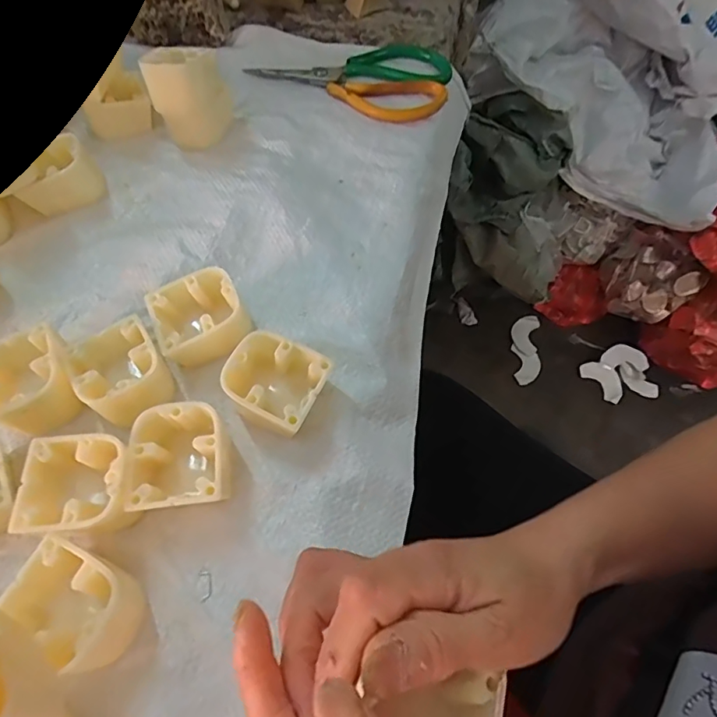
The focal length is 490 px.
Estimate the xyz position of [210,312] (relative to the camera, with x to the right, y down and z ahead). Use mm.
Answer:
(-101, -32, 334)

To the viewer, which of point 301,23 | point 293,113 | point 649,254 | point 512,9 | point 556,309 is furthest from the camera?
point 556,309

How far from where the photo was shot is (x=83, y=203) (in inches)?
15.66

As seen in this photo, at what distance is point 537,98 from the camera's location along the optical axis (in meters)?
0.817

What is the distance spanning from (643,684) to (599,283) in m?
1.018

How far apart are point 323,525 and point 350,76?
0.406m

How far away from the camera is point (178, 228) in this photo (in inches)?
14.74

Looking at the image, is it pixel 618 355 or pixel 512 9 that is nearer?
pixel 512 9

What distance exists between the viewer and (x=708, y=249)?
0.957 m

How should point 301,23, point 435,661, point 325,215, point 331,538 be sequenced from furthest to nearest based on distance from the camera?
1. point 301,23
2. point 325,215
3. point 331,538
4. point 435,661

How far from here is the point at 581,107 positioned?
88.4 centimetres

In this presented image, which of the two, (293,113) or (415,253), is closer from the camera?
(415,253)

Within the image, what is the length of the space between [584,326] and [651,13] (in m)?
0.616

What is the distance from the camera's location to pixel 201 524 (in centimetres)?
27.6

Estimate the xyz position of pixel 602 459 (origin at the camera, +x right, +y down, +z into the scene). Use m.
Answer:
(0.510, 0.211, 1.021)

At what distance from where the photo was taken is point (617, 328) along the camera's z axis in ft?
3.711

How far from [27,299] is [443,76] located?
405 millimetres

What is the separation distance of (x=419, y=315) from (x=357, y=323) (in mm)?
62

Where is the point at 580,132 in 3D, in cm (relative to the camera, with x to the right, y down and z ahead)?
(40.9, -41.8, 90.2)

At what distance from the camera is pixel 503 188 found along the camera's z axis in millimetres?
906

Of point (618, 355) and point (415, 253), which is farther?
point (618, 355)

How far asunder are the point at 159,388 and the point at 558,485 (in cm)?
39.0

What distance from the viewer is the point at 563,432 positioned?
1.059 m
